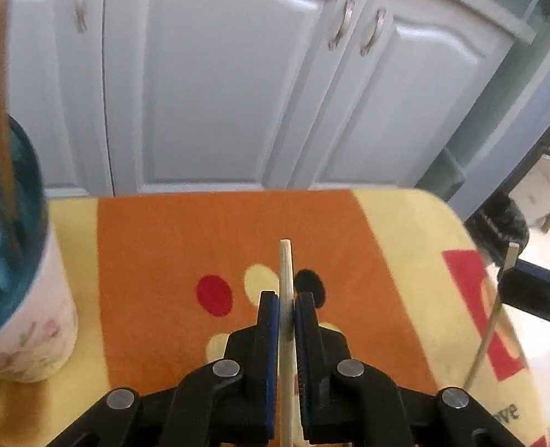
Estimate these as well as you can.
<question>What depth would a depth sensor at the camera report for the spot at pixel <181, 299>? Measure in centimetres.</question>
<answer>24.9</answer>
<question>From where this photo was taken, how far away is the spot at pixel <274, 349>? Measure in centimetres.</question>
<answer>9.1</answer>
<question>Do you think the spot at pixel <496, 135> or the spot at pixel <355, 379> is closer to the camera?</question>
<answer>spot at pixel <355, 379></answer>
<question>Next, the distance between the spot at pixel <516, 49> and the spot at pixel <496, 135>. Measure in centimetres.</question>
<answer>25.6</answer>
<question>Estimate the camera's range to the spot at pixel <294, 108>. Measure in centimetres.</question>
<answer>68.6</answer>
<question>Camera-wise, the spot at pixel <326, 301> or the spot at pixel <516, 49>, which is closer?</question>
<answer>spot at pixel <326, 301></answer>
